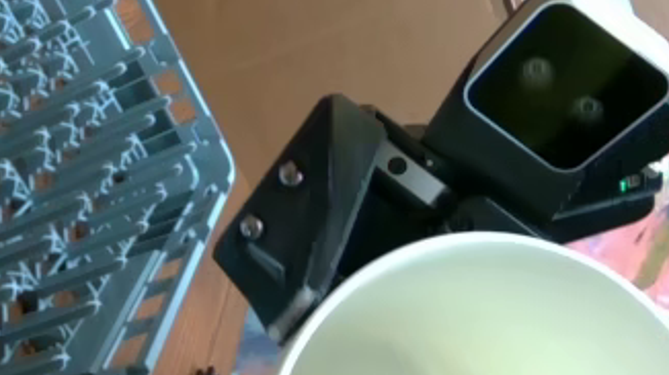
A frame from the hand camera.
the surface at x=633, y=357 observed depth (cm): 13.3
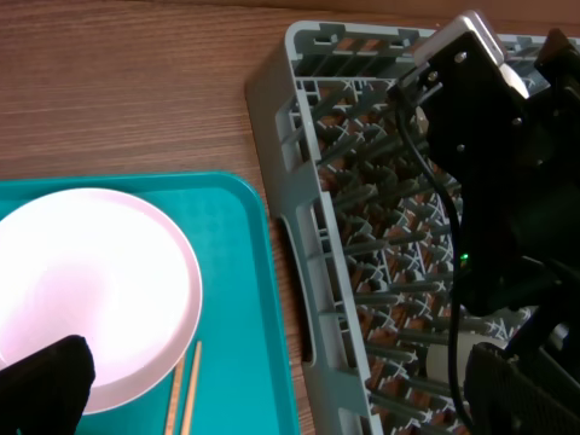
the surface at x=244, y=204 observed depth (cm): 41.1
